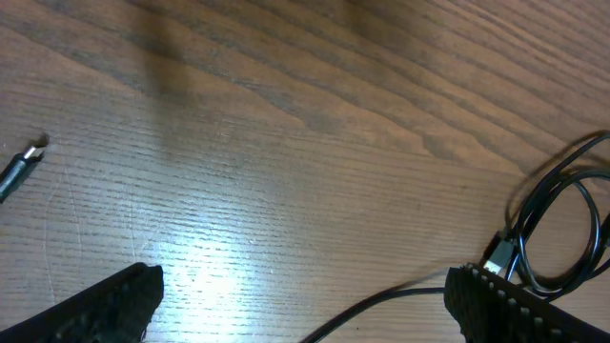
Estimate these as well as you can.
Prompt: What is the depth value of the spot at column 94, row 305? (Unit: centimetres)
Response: 6.7 cm

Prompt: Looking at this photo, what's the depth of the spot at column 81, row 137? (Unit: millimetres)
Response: 145 mm

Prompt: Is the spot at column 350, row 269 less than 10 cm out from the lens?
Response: no

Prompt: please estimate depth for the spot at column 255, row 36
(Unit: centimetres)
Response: 15.4 cm

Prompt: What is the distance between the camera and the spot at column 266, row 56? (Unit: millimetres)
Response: 158 mm

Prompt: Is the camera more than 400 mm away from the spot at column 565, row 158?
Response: no

